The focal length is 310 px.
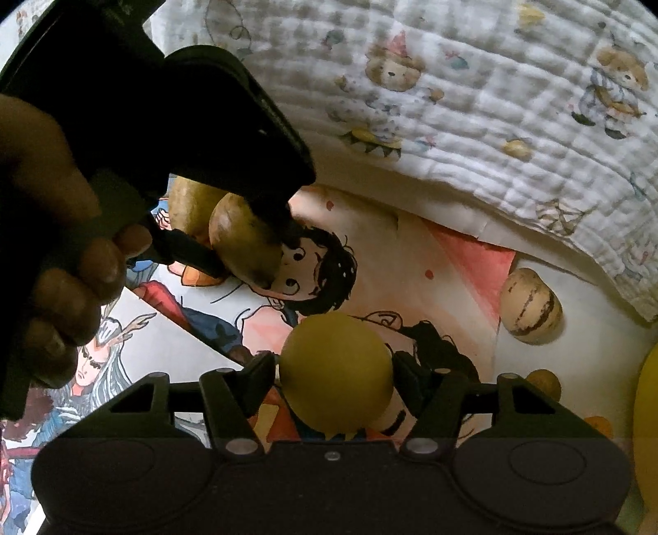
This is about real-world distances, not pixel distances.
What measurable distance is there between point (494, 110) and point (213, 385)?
17.5 cm

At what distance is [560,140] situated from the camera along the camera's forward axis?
4.63 inches

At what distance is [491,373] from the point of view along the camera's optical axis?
0.176m

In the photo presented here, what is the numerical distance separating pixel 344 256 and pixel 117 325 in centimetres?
17.3

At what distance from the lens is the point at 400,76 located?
0.133 metres

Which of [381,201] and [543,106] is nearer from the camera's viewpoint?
[543,106]

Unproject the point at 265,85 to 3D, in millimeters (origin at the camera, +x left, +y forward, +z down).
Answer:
(38, 142, -109)

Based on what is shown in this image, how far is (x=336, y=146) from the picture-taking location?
16.8 centimetres

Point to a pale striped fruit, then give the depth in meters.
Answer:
(531,307), 0.164 meters

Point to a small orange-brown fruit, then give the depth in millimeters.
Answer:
[545, 383], 150 millimeters

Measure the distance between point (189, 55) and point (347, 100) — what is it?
0.099 metres

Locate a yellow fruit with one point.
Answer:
(648, 420)

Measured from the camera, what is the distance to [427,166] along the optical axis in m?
0.165

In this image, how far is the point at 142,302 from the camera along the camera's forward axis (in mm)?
182

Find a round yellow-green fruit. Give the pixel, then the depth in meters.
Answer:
(335, 371), 0.114 meters

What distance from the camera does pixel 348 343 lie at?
0.119 metres

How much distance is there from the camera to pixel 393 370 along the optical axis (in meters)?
0.123

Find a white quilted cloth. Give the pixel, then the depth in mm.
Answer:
(473, 103), 128 mm

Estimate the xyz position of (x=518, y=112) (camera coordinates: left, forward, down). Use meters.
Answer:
(-0.096, 0.120, -0.089)

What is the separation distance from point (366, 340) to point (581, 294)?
0.209 m

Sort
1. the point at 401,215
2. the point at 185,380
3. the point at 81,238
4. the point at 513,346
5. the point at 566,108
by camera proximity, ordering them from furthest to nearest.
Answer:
1. the point at 401,215
2. the point at 513,346
3. the point at 185,380
4. the point at 566,108
5. the point at 81,238
